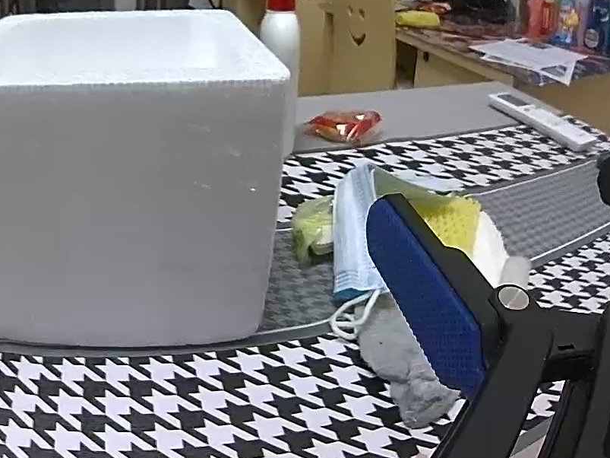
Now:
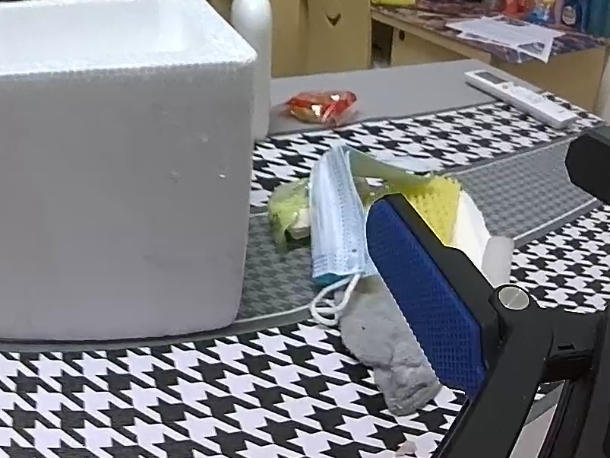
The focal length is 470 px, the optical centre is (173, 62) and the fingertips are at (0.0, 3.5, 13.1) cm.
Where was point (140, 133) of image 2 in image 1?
[172, 147]
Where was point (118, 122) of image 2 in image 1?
[146, 135]
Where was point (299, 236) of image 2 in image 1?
[322, 252]
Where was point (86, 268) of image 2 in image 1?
[112, 277]
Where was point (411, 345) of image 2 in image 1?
[425, 359]
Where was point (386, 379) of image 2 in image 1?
[402, 392]
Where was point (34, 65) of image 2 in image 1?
[74, 77]
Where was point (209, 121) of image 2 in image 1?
[241, 137]
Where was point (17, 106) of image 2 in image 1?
[53, 117]
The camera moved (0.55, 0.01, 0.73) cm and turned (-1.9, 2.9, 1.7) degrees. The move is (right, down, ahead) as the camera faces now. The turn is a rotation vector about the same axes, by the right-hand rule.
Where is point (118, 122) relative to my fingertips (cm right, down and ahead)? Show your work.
In image 1: (146, 135)
Lens distortion: small
With the camera's turn undone = (146, 135) rotated by (1.9, -2.9, -1.7) degrees = (124, 120)
Parallax in x = 124 − 118 = 6 px, too small to triangulate
Depth by eye ≈ 19.2 cm
Right of the camera = (x − centre x) × depth / focal length = (118 − 173) × 19.2 / 470 = -2.2 cm
Down from the camera = (y − centre y) × depth / focal length = (122 − 62) × 19.2 / 470 = 2.5 cm
From the fingertips = (right, down, depth) − fingertips = (-2.2, 2.5, 19.2) − (0.0, 3.5, 13.1) = (-2.2, -1.0, 6.1) cm
Between the fingers? no
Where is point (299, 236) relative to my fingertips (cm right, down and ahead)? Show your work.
In image 1: (322, 252)
Lens distortion: too large to triangulate
Depth by eye ≈ 30.8 cm
Right of the camera ≈ 8.9 cm
Down from the camera ≈ 12.3 cm
From the fingertips = (right, down, depth) − fingertips = (8.9, 12.3, 30.8) − (0.0, 3.5, 13.1) = (8.9, 8.8, 17.7) cm
Between the fingers? no
